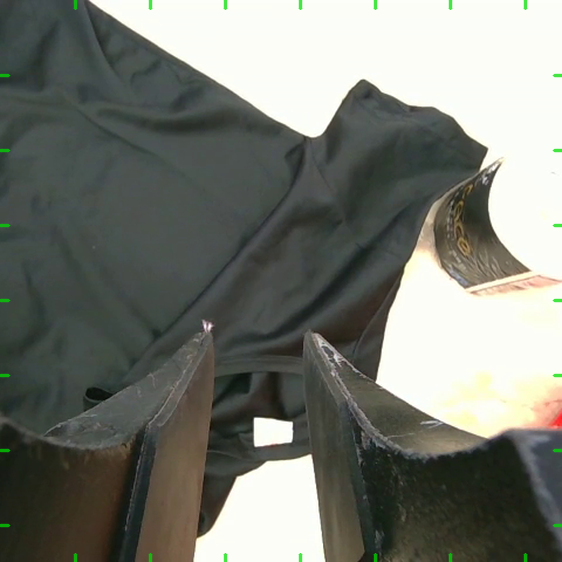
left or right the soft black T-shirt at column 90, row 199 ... Left.
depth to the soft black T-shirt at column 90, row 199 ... 15.2 inches.
